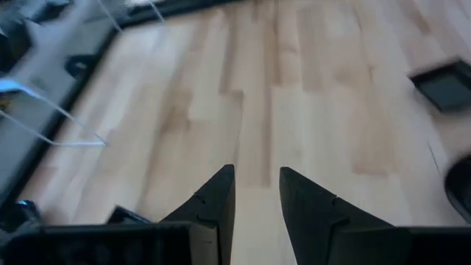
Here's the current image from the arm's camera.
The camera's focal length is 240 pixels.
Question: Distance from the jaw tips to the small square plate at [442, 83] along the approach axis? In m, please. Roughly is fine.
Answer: 0.19 m

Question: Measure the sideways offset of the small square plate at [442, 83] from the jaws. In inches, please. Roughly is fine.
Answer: 9 in right

